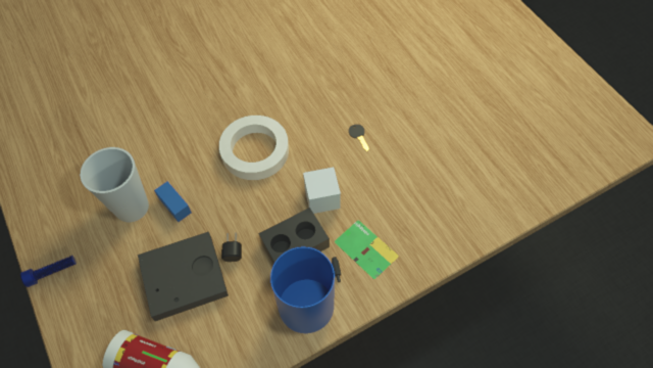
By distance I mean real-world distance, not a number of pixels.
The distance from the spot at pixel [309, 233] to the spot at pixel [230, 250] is 12.3 centimetres.
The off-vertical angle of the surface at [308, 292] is 90 degrees.
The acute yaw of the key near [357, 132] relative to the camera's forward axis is 30 degrees.
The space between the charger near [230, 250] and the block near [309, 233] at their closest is 2.8 centimetres.
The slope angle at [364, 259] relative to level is 0 degrees.
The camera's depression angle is 60 degrees.
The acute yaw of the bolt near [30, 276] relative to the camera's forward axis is 66 degrees.
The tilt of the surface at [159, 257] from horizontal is 0 degrees.
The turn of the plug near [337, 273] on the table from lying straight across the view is 79 degrees.
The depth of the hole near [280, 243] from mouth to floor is 2.5 centimetres.
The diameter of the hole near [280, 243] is 3.0 centimetres.
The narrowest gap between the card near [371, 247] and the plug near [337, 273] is 1.7 centimetres.
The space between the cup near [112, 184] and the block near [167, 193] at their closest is 1.4 centimetres.
